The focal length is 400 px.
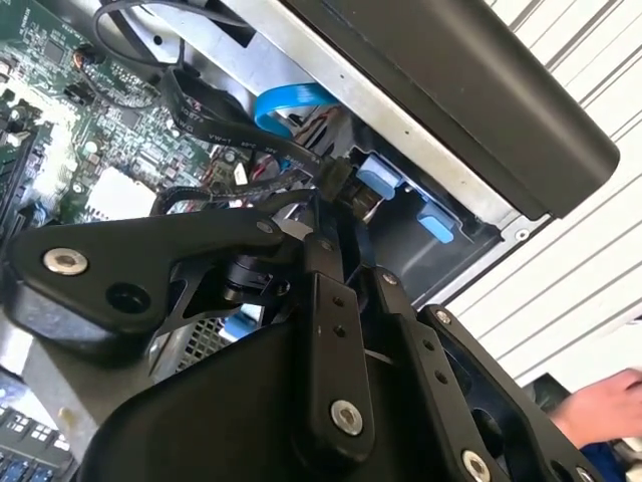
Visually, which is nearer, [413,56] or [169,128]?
[413,56]

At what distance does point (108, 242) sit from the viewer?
78mm

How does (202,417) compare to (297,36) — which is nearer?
(202,417)

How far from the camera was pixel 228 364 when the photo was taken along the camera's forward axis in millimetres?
73

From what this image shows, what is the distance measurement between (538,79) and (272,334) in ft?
0.39

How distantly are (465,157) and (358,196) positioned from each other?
0.04m

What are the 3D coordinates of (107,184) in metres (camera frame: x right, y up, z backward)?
(-0.165, 0.043, -0.307)

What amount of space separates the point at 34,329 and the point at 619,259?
41.0cm

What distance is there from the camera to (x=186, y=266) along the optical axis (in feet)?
0.30

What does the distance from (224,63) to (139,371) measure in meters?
0.16

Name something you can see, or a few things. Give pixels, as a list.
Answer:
- black wire connector [343,189]

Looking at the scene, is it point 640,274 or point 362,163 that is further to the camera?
point 640,274

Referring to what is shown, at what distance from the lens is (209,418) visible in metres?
0.06

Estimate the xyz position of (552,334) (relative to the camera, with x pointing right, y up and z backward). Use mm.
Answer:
(230, -95, -390)

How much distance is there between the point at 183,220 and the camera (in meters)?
0.10

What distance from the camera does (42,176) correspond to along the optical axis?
312 mm

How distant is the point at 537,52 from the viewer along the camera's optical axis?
0.26 meters

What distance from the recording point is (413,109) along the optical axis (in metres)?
0.13
